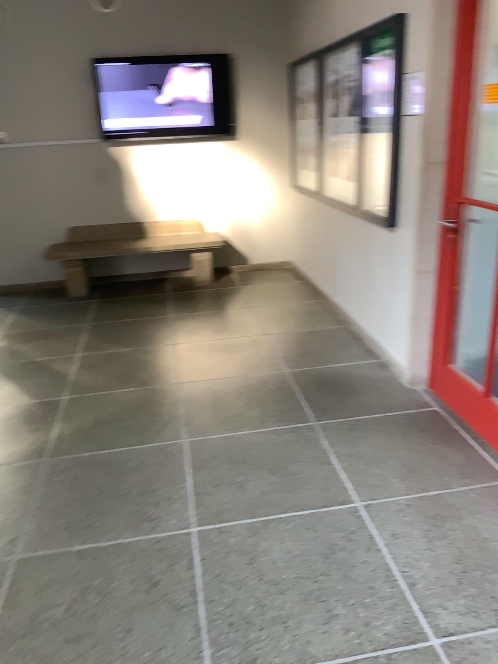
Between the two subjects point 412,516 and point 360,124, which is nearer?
point 412,516

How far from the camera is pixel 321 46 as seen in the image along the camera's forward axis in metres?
4.23

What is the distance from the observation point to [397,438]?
9.07 ft

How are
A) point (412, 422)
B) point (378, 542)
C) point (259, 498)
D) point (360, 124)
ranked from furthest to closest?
point (360, 124) > point (412, 422) > point (259, 498) > point (378, 542)

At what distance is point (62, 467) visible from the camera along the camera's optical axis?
267 cm

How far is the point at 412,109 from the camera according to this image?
2.83 m

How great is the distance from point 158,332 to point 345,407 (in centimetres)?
182

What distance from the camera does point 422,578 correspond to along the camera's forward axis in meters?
1.92

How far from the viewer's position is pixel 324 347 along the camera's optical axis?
3879 millimetres

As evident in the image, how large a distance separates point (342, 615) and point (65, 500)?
50.7 inches

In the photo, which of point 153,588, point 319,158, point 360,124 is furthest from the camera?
point 319,158

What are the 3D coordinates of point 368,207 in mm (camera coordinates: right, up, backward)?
(768, 795, -3596)

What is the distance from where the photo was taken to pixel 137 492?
2.45 metres

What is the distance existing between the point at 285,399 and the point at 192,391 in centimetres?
58

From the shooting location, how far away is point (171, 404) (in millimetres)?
3223

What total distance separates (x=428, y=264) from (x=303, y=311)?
1.79 metres

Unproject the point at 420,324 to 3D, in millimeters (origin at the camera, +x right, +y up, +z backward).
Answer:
(949, 32, -3090)

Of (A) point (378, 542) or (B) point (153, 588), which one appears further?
(A) point (378, 542)

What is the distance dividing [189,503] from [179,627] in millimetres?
624

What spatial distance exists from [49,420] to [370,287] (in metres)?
2.19

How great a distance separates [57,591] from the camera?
1.95m

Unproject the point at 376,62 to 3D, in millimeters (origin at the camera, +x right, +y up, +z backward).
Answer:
(741, 1575, -3258)
